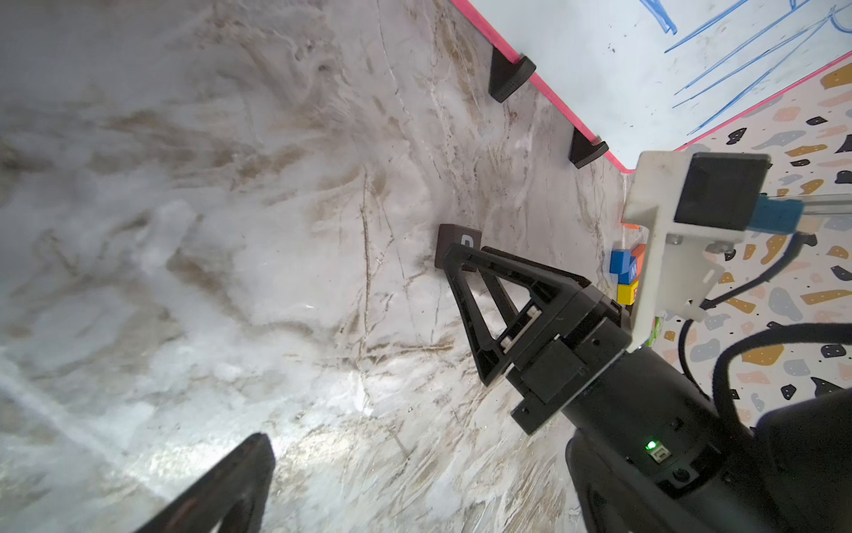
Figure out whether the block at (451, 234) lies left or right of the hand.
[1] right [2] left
1
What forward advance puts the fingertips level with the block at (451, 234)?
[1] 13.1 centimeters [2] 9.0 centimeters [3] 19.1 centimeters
1
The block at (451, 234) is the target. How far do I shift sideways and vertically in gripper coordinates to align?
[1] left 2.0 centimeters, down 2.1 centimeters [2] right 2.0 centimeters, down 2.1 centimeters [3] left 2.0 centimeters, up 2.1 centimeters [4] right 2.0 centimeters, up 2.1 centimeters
4
